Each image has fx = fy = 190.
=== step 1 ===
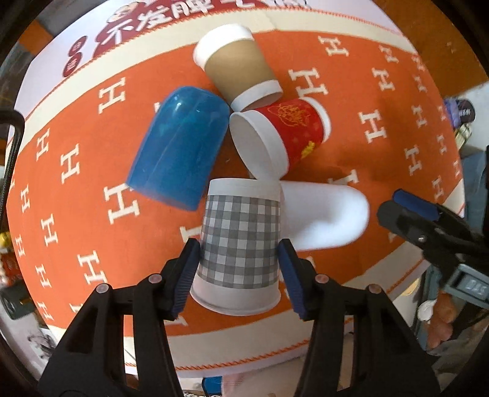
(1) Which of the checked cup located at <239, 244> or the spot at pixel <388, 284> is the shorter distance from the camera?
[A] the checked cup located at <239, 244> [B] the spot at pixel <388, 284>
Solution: [A]
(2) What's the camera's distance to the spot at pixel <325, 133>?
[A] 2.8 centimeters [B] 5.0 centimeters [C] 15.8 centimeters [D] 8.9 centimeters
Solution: [C]
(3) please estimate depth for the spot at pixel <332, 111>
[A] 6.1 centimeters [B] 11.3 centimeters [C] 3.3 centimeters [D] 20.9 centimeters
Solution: [D]
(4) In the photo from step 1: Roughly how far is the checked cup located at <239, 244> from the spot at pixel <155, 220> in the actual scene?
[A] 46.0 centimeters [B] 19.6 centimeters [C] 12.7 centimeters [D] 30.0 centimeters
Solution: [C]
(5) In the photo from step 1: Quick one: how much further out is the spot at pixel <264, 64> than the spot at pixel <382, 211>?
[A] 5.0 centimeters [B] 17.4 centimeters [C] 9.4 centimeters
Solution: [A]
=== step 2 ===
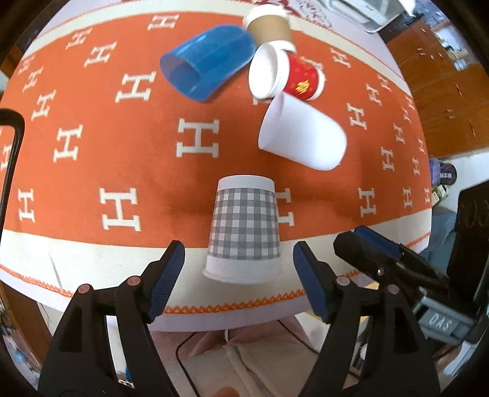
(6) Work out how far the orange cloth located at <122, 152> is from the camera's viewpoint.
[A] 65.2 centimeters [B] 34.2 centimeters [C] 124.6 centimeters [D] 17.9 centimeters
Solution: [D]
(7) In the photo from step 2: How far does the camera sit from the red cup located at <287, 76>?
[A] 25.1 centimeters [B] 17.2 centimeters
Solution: [B]
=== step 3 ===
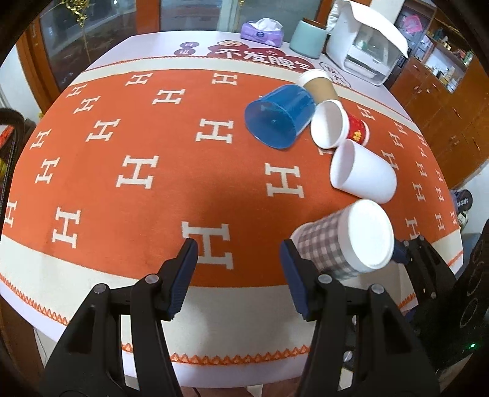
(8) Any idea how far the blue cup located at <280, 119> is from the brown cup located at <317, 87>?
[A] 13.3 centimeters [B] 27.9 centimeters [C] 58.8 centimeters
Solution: [A]
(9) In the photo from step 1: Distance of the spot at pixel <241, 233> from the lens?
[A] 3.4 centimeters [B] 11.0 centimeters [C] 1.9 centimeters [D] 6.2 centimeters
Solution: [B]
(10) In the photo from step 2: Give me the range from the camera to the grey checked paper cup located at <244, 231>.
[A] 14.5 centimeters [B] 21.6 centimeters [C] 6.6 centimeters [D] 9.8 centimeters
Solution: [A]
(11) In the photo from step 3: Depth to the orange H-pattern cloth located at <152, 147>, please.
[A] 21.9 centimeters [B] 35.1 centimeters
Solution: [A]
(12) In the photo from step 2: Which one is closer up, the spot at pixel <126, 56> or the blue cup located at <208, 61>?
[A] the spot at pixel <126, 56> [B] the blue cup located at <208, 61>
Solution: [B]
